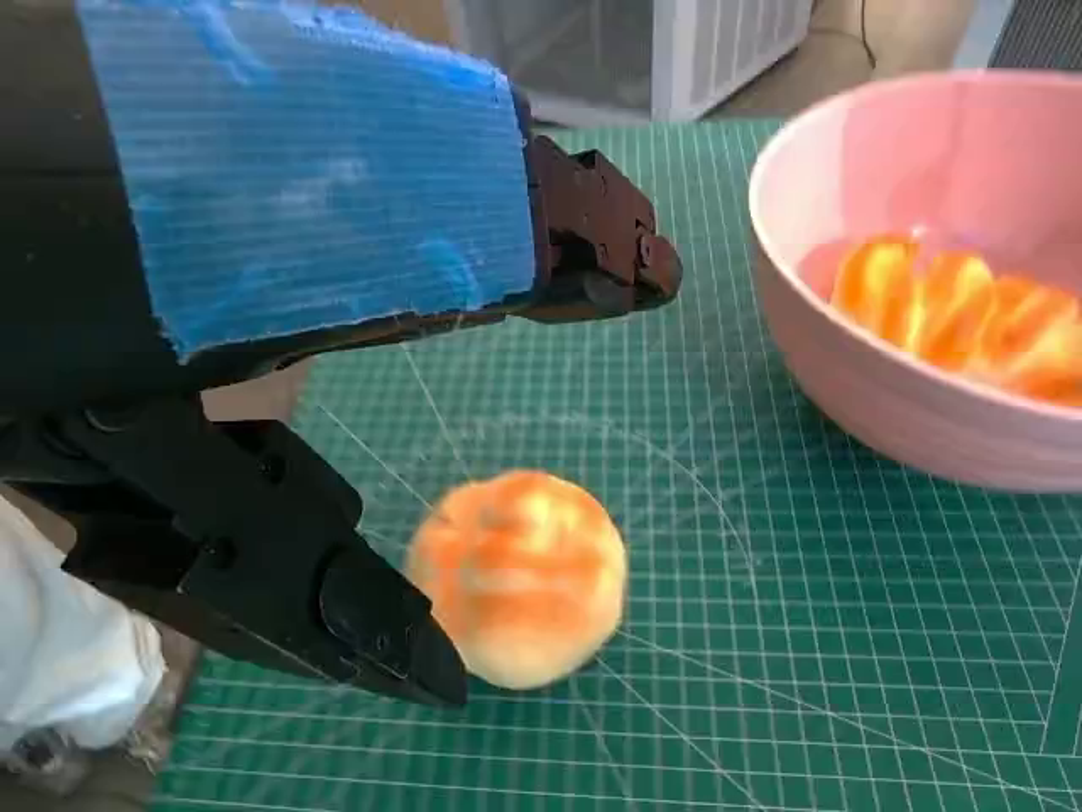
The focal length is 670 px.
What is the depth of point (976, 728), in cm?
21.6
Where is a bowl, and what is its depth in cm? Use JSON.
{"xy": [922, 432], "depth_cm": 20.1}
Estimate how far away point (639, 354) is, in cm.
33.3
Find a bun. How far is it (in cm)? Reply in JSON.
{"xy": [519, 577], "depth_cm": 21.0}
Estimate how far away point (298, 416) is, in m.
0.33
